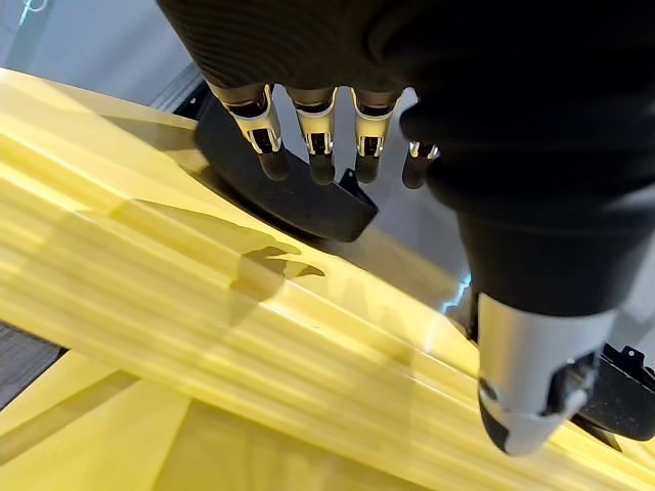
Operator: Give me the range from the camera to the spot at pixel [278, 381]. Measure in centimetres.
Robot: 11.9cm
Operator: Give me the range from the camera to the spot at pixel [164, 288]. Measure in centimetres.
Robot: 10.5cm
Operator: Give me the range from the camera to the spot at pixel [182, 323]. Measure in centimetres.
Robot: 10.9cm
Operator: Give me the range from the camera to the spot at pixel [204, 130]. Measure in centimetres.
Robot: 22.8cm
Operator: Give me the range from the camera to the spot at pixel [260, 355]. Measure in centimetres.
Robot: 11.5cm
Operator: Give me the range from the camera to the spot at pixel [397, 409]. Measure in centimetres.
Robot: 12.7cm
